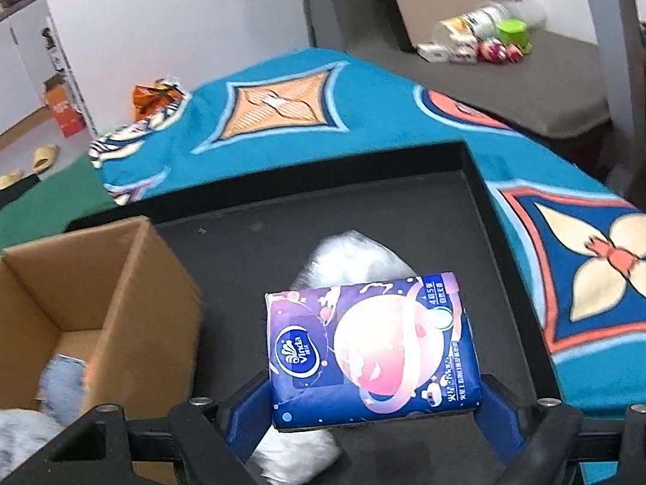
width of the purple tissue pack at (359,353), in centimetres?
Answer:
4.2 centimetres
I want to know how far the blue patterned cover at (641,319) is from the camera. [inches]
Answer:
10.4 inches
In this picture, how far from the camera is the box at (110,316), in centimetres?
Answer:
19.1 centimetres
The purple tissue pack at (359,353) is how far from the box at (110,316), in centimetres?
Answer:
14.5 centimetres
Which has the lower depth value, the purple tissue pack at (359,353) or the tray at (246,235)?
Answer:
The purple tissue pack
